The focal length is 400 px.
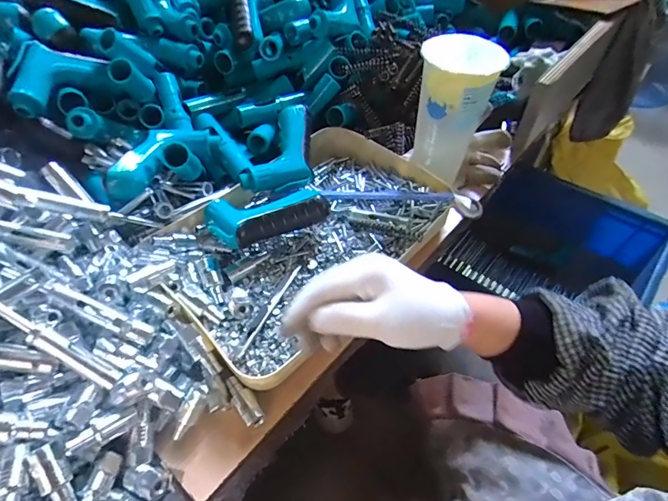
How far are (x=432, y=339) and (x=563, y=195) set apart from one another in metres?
0.61

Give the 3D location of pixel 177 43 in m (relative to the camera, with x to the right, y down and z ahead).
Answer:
(-0.215, -0.285, 0.559)

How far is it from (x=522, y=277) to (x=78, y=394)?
2.397 feet

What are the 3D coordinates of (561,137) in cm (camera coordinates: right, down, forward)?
(61.1, -30.3, 108.6)

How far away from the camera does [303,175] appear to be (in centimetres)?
49.6

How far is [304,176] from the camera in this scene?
497 millimetres

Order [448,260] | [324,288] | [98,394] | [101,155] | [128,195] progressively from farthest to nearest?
1. [448,260]
2. [101,155]
3. [128,195]
4. [98,394]
5. [324,288]

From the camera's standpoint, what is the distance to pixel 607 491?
428 millimetres

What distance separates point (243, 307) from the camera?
393mm

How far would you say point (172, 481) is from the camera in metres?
0.35

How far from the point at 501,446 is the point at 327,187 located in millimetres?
390

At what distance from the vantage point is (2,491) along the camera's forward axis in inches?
11.27

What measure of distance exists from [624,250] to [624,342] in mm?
537

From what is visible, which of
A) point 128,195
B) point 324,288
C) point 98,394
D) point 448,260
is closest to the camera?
point 324,288

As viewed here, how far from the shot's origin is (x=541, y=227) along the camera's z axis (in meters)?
0.85

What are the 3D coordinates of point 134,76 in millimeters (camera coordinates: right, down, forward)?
(-233, -203, 476)

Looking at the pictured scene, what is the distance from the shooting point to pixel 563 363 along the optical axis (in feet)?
1.02

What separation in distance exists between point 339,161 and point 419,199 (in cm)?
14.9

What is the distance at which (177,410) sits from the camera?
13.89 inches

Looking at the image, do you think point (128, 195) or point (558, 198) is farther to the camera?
point (558, 198)

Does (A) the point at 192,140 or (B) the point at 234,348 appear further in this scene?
(A) the point at 192,140

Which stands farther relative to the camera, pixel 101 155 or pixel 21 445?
pixel 101 155

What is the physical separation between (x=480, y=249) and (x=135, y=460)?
64.6 centimetres
